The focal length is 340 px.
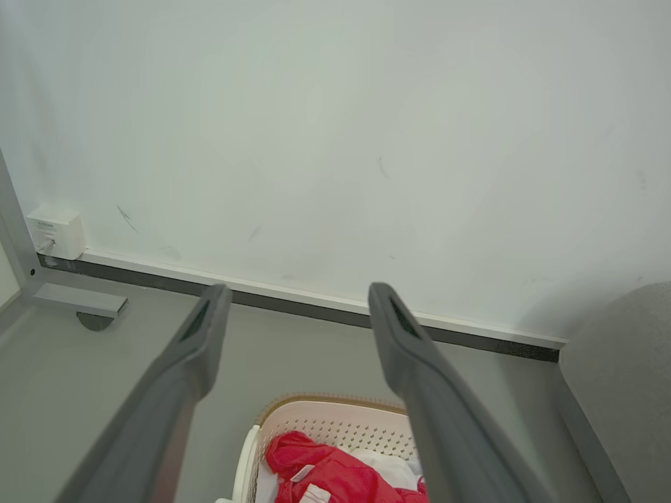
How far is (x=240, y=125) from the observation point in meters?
0.56

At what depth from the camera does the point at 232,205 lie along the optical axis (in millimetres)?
633

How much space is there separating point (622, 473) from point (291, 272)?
617 mm

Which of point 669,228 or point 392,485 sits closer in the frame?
point 392,485

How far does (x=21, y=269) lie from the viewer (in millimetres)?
516

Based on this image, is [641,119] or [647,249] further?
[647,249]

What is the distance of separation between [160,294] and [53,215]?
0.870 feet

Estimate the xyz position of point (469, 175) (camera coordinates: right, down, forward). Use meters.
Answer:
(0.222, -0.127, 0.607)

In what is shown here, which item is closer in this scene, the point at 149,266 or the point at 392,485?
the point at 392,485

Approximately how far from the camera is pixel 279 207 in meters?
0.64

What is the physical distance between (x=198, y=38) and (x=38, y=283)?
0.52 metres

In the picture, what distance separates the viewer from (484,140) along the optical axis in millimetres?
576

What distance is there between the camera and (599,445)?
0.56 meters

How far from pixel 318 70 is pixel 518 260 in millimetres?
508

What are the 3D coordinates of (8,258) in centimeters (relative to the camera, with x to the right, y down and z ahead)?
(-55.3, 1.1, 49.8)

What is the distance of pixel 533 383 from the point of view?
77.5 centimetres

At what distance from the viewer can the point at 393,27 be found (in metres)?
0.49

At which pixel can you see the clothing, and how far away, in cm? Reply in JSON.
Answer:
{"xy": [325, 471], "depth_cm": 41.9}
